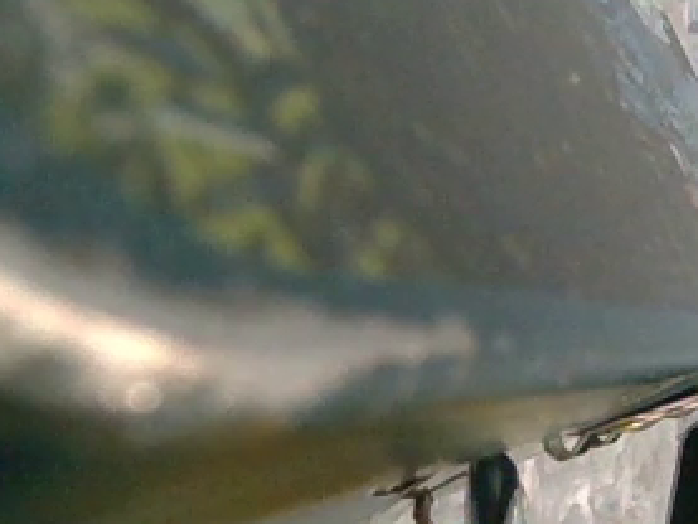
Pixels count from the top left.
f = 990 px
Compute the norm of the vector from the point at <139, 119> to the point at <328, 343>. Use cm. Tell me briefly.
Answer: Roughly 1.5 centimetres.
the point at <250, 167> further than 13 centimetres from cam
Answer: No
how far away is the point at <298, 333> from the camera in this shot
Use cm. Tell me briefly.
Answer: I'd estimate 5.3 centimetres.
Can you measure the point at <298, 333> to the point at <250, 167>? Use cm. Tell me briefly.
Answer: About 0.9 centimetres.
